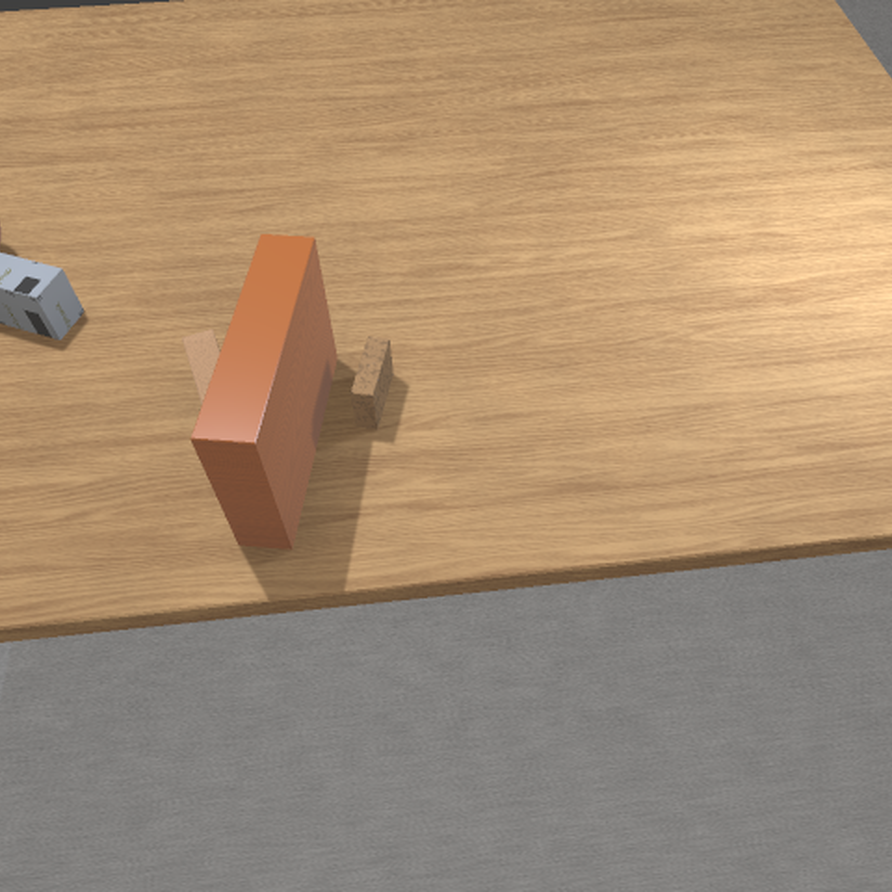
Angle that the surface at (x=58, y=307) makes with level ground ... 90°
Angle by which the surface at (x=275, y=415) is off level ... 90°
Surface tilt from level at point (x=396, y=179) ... 0°
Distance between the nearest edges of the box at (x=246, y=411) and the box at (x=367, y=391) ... 3 cm
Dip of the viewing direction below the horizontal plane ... 55°
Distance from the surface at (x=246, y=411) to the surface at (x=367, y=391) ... 17 cm
